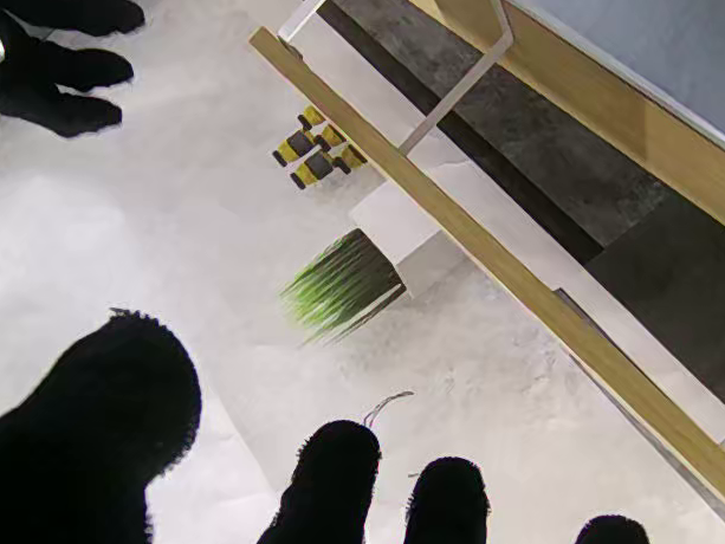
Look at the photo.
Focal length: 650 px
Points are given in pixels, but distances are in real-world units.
Operator: Please determine how far apart the spot at pixel <582, 176> and the spot at pixel <551, 358> are. Roughly is fine.
Robot: About 17 centimeters apart.
Operator: Of the spot at pixel <232, 366> and the spot at pixel <608, 180>, which lies nearer to the camera?
Robot: The closer one is the spot at pixel <608, 180>.
Operator: From where this photo was taken, how far away is the spot at pixel <551, 358>? Roughly is fine.
Robot: Roughly 55 centimeters.
